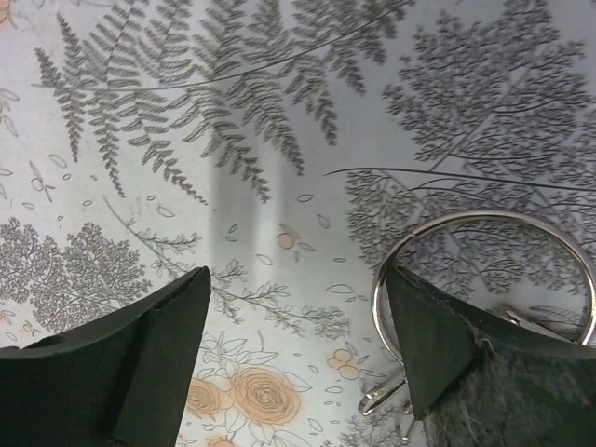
Input: Between point (59, 100) and point (496, 406), which is nearer the lens? Answer in a sentence.
Output: Pretty sure it's point (496, 406).
Input: Out of point (503, 328) and point (237, 133), which one is the farther away? Answer in a sentence.
Output: That's point (237, 133).
Input: What's the depth to point (102, 61), in millimeters? Answer in a sentence.
Output: The camera is 150 mm from point (102, 61).
Input: Point (483, 241) — depth, in millimeters? Tell me briefly.
Output: About 138 mm.
Input: what is distance of point (509, 385) to the camera
Report lengths in millimeters. Answer in a sentence.
Output: I'd estimate 63 mm.
Input: What is the distance between point (237, 133) and point (102, 61), measured point to point, in millimeters? Tell me briefly.
Output: Just about 65 mm.
Input: Between point (483, 241) and point (496, 406), how far is it, in millimeters? Answer in a sentence.
Output: That's roughly 83 mm.
Input: What's the as-the-crow-flies distance from point (509, 385) to point (59, 100), in millimeters? Tell me briefly.
Output: About 195 mm.
